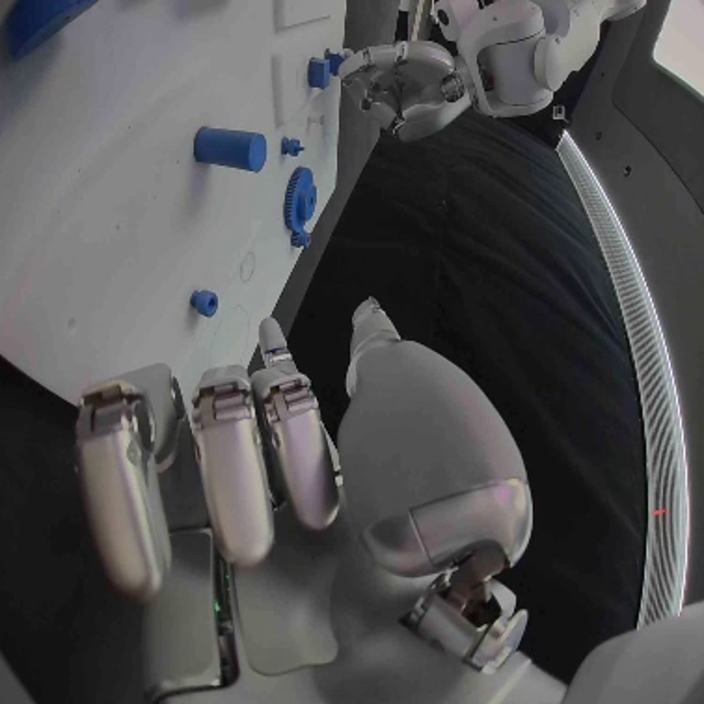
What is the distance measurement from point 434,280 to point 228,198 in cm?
89.0

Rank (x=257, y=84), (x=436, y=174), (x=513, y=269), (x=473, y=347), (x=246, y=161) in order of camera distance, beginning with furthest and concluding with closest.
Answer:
1. (x=436, y=174)
2. (x=513, y=269)
3. (x=473, y=347)
4. (x=257, y=84)
5. (x=246, y=161)

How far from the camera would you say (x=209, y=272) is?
0.15 meters

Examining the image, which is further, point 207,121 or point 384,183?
point 384,183

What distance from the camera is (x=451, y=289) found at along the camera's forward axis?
3.056 feet

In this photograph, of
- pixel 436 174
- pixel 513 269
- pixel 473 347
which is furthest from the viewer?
pixel 436 174

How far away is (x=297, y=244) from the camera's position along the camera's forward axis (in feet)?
0.94

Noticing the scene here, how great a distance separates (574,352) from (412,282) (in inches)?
32.38

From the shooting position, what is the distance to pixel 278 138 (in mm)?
186

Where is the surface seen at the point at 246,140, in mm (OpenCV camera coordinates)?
(-49, -79, 95)

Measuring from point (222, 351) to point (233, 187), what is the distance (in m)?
0.11

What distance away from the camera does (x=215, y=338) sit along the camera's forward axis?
181 millimetres

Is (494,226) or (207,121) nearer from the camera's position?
(207,121)

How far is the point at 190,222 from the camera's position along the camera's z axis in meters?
0.12

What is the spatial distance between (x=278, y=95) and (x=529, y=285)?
1.24 metres

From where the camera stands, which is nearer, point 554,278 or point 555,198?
point 554,278

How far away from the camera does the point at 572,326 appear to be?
93.8 cm

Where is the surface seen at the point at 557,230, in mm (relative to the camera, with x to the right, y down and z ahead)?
(1358, -631, 1241)

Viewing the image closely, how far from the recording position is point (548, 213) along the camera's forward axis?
1299mm

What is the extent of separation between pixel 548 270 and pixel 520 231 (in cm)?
23.8

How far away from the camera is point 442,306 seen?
2.938 ft

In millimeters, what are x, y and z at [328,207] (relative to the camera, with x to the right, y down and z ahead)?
(-41, -204, 412)
